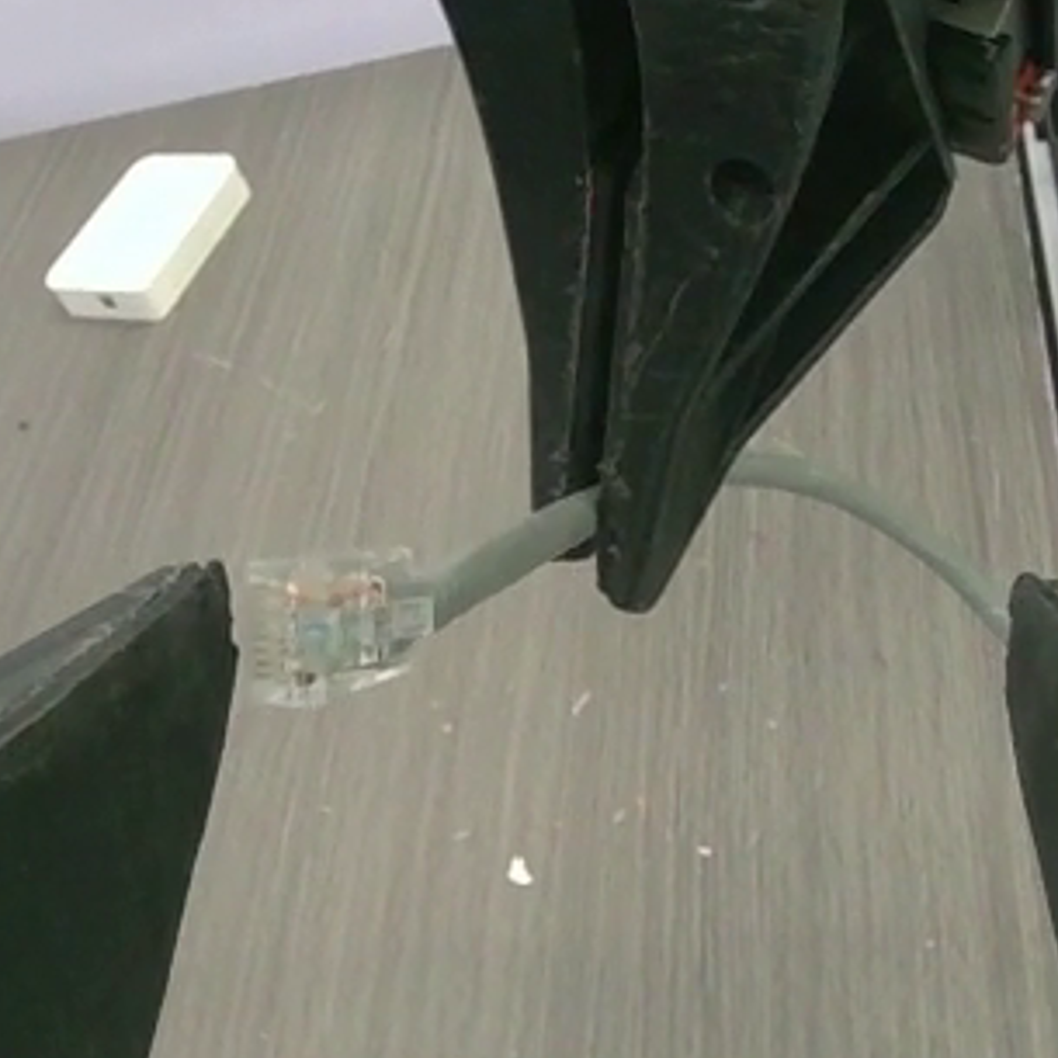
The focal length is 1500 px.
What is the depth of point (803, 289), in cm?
20.7
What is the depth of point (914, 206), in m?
0.215
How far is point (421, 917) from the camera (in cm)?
49.3
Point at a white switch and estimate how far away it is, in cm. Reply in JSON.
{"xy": [123, 272], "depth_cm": 76.2}
